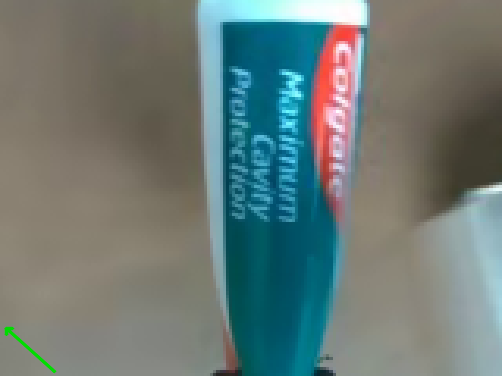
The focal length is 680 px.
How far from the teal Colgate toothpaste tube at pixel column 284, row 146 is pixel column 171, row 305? About 10.6 inches
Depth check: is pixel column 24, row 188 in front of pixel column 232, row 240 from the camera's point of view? No
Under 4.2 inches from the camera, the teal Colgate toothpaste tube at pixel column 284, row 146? Yes
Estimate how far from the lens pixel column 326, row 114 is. About 3.2 inches
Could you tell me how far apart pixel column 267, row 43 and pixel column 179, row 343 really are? About 10.8 inches
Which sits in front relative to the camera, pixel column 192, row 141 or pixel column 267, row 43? Pixel column 267, row 43
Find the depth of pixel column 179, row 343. About 13.1 inches
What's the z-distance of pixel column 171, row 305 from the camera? About 13.3 inches
